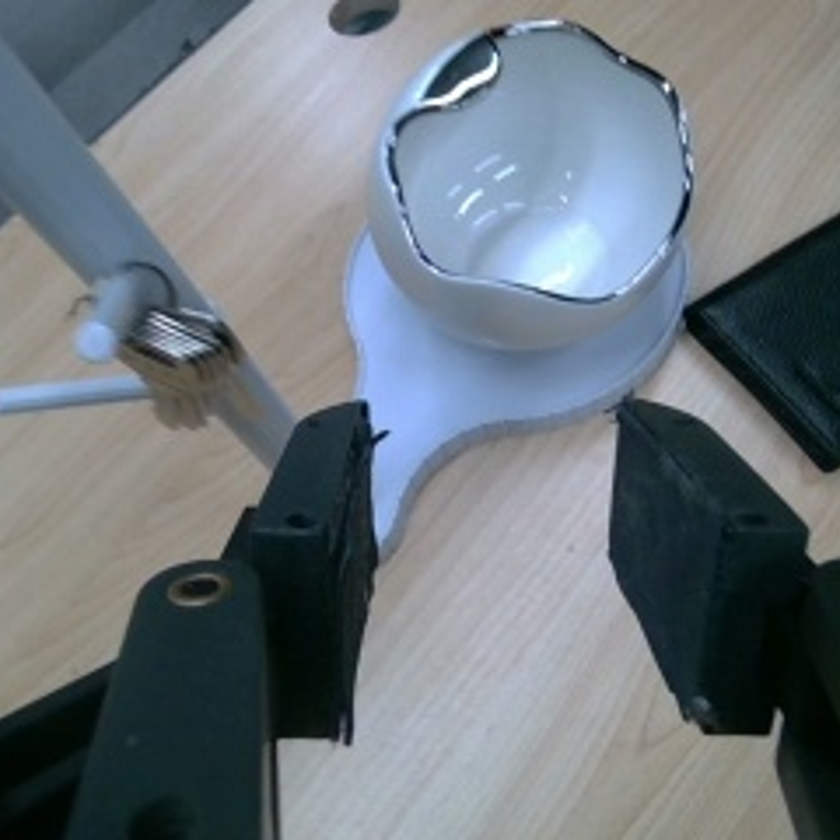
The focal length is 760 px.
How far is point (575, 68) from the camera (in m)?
0.33
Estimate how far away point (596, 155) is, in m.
0.36
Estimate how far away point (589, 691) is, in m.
0.29
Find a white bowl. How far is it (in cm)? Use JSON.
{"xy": [533, 176], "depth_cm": 37.2}
